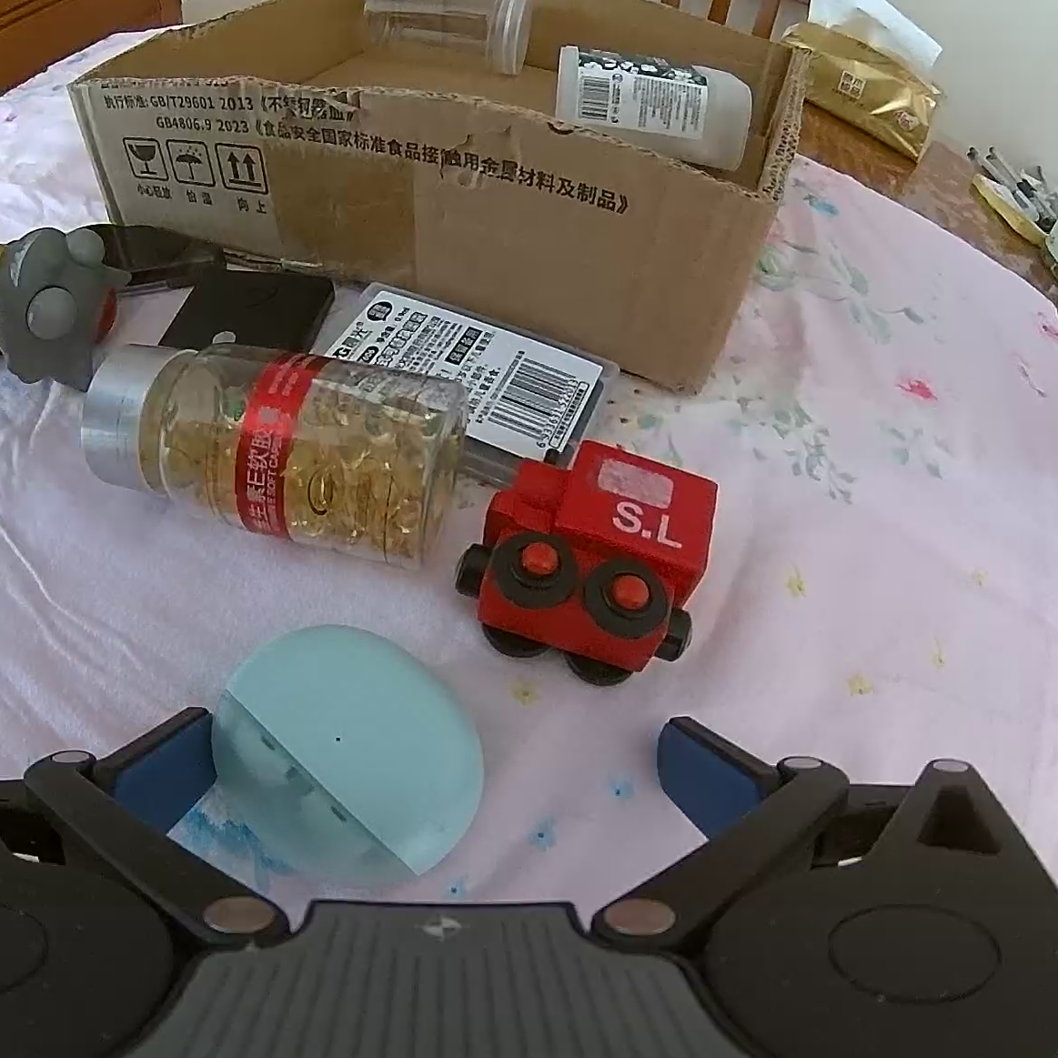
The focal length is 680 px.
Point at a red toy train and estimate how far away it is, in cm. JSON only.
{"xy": [588, 564], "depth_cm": 14.7}
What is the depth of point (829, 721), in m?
0.154
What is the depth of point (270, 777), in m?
0.129
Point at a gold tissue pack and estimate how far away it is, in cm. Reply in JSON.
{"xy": [855, 84], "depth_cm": 33.4}
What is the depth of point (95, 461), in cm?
15.5
